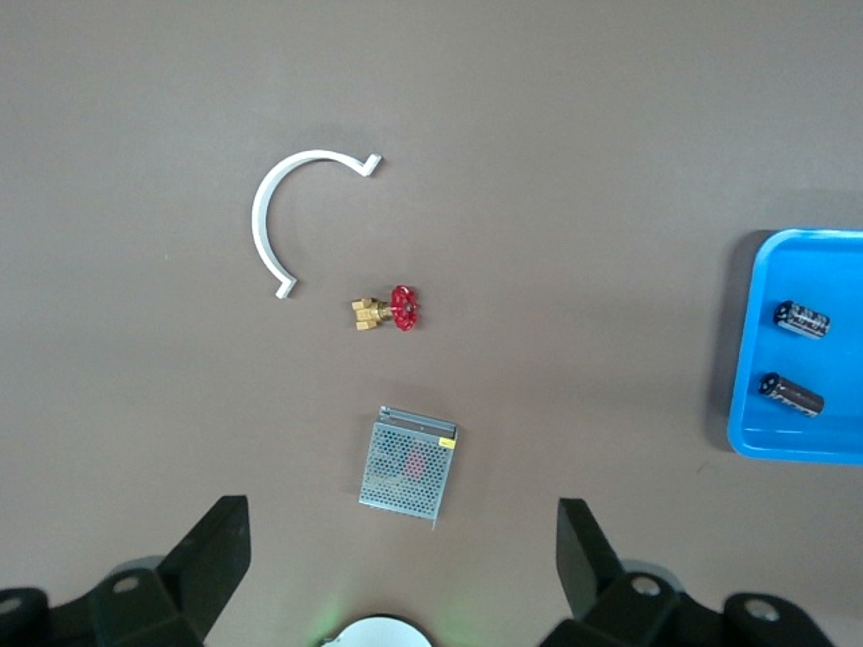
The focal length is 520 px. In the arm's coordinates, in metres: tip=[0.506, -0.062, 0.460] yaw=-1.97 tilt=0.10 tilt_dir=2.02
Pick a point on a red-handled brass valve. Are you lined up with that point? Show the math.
Red-handled brass valve: pixel (402, 306)
Going straight down, the gripper lands at: (453, 316)
Offset right in the image ≈ -0.055 m
Offset up in the image ≈ 0.019 m
Image right, in the arm's axes = (cos(yaw), sin(yaw)) = (cos(-1.97), sin(-1.97)) = (-0.389, -0.921)
Image up, in the arm's axes = (-sin(yaw), cos(yaw)) = (0.921, -0.389)
Move = offset right × image right + offset up × image up = -0.055 × (-0.389, -0.921) + 0.019 × (0.921, -0.389) = (0.039, 0.043) m
Goal = tip + move = (0.506, -0.062) + (0.039, 0.043) = (0.545, -0.019) m
Length of the move = √(0.039² + 0.043²) = 0.058 m
Lined up (within 0.02 m)? 0.058 ≥ 0.02, so no
